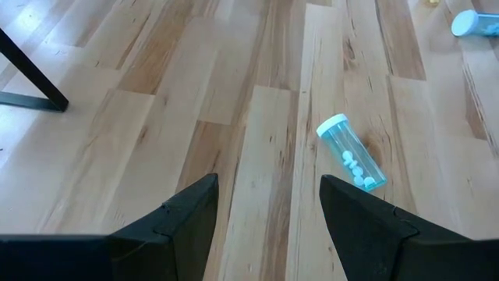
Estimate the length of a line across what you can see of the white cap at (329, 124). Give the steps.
Real size ≈ 2.6 cm
Edge pixels: (316, 132), (345, 115)
Size in pixels = sqrt((345 - 316)^2 + (132 - 115)^2) = 34 px
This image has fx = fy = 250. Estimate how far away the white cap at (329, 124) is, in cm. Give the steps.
Distance = focal length * real size / size in pixels = 250 * 2.6 / 34 = 19.1 cm
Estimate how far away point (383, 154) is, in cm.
21.6
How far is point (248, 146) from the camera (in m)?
0.212
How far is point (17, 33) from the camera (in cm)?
25.7
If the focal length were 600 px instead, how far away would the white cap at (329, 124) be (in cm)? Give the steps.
Distance = focal length * real size / size in pixels = 600 * 2.6 / 34 = 45.9 cm
